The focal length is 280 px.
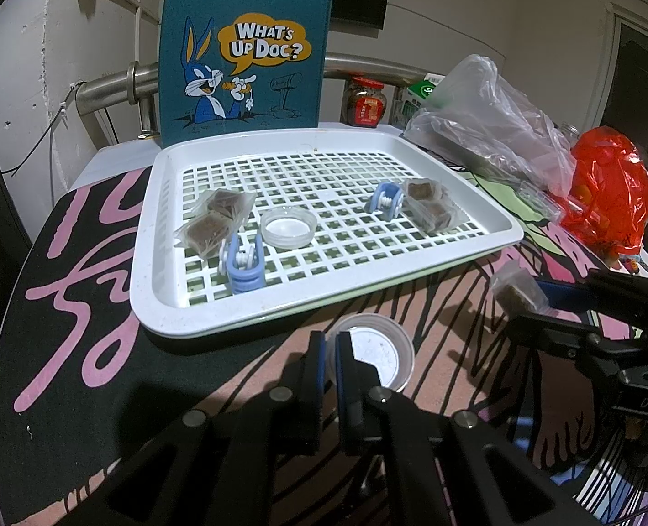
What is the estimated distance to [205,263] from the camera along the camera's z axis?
174mm

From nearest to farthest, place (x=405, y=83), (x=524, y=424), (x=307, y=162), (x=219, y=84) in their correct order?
(x=524, y=424) < (x=307, y=162) < (x=219, y=84) < (x=405, y=83)

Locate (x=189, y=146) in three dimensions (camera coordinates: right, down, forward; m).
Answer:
(-0.153, -0.132, 0.272)

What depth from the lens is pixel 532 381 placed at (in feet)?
0.461

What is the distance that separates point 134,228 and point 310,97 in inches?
13.32

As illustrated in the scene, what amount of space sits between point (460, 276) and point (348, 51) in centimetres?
169.0

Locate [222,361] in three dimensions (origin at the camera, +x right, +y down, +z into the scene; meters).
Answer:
(-0.056, 0.053, 0.139)

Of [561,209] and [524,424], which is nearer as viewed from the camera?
[524,424]

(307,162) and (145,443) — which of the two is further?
(307,162)

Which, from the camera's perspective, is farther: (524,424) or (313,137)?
(313,137)

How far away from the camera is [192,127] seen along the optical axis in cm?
35.5

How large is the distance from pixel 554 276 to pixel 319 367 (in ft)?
0.933

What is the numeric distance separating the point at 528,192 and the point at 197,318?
1.512 ft

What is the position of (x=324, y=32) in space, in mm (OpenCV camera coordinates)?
(-1, -361, 329)

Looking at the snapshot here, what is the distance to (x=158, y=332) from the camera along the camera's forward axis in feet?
0.358

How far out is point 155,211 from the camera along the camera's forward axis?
17.2 centimetres

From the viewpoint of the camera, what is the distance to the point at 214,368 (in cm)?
13.5

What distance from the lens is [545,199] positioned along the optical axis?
322 millimetres

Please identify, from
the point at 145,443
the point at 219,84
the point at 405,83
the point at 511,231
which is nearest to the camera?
the point at 145,443

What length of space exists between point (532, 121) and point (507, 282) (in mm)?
433

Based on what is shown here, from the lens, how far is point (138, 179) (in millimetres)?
263

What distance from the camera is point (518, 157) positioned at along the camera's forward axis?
36.0cm

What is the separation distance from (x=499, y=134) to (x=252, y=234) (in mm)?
439
